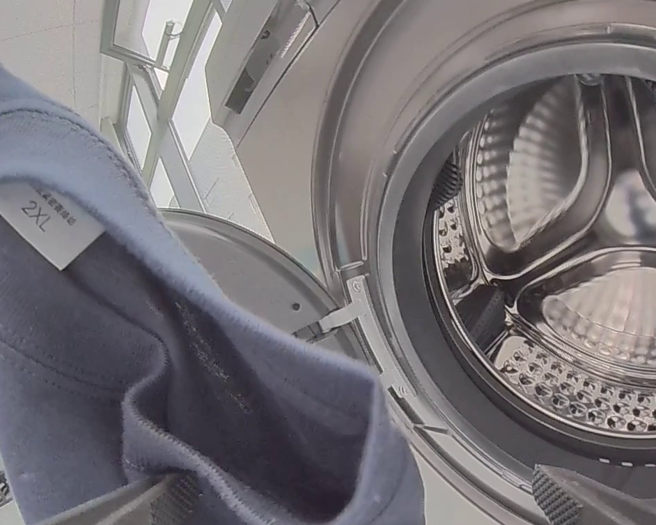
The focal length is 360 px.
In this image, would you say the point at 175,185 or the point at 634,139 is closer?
the point at 634,139

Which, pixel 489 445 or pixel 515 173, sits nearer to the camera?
pixel 489 445

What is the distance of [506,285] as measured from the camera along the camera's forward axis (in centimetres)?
52.4

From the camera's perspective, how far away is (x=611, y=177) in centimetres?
34.0

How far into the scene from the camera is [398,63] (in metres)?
0.212

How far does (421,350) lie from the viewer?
0.306 m

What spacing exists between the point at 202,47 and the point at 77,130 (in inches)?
93.94

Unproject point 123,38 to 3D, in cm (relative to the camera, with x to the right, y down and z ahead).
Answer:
(-167.4, -182.4, 248.2)

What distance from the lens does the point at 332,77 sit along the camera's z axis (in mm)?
251

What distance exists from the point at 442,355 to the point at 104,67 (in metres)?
3.886

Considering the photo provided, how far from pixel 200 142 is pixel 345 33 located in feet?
7.939

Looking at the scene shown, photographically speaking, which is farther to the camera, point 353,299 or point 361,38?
point 353,299

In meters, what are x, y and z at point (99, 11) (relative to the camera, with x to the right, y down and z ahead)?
(-1.803, -1.966, 2.249)

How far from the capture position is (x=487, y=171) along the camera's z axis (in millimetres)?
477

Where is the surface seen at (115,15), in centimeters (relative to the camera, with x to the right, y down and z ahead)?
(-159.8, -184.6, 220.2)

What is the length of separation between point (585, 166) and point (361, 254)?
300mm

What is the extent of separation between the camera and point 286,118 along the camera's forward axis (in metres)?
0.313

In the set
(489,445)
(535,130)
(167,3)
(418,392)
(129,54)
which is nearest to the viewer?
(489,445)

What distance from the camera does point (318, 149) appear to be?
29.6 cm

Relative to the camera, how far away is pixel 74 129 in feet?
0.244

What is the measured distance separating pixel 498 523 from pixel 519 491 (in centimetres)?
6.3

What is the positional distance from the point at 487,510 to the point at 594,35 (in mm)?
386

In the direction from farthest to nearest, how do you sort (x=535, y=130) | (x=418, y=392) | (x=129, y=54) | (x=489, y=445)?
1. (x=129, y=54)
2. (x=535, y=130)
3. (x=418, y=392)
4. (x=489, y=445)
